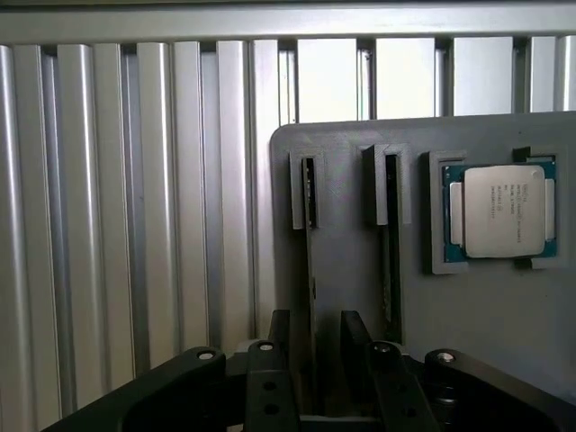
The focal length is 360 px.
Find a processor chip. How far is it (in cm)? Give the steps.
Position in the image: (505, 195)
Edge pixels: (504, 166), (505, 257)
Apparent span = sqrt((505 - 504)**2 + (257 - 166)**2) = 91 px
Physical span ~ 4.2 cm
Depth = focal length * physical span / apparent span = 360 * 4.2 / 91 = 16.6 cm
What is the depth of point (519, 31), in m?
0.178
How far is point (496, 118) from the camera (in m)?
0.175
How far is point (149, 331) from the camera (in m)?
0.184
